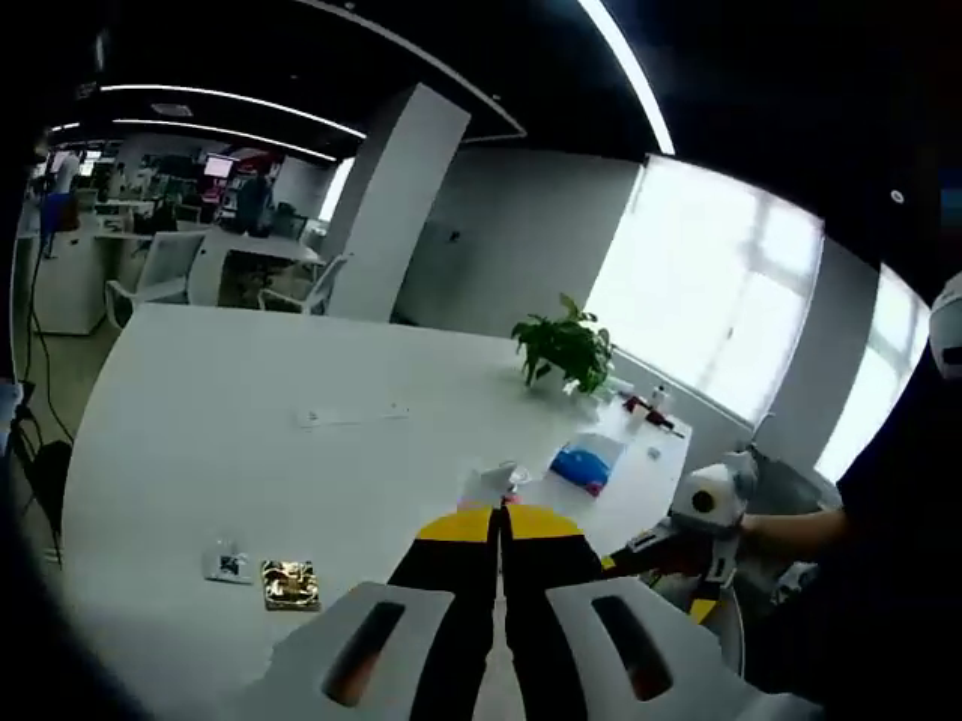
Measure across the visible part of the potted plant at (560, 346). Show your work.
Physical size ≈ 33.7 cm
Opposite edges: (541, 316), (589, 392)
Apparent size = √((589 - 541)² + (392 - 316)²) = 90 px
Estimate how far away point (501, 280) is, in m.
3.144
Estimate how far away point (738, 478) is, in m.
0.215
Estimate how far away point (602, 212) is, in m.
2.511
